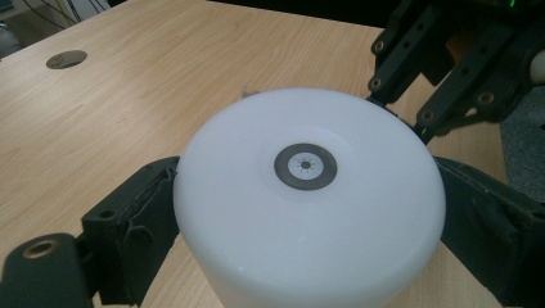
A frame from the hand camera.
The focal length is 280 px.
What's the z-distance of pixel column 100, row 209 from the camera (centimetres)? Pixel column 100, row 209 has a depth from the camera of 6.3 centimetres.
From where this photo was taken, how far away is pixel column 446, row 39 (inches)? The z-distance from the camera to pixel column 446, row 39 is 5.7 inches.
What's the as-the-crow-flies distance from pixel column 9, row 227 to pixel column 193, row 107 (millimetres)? The direct distance between pixel column 9, row 227 and pixel column 193, row 107 works out to 179 millimetres.
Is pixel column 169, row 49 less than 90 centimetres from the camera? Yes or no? yes
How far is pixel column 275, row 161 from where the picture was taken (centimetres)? Pixel column 275, row 161 sits 7.8 centimetres from the camera.
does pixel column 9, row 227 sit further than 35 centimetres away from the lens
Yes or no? no
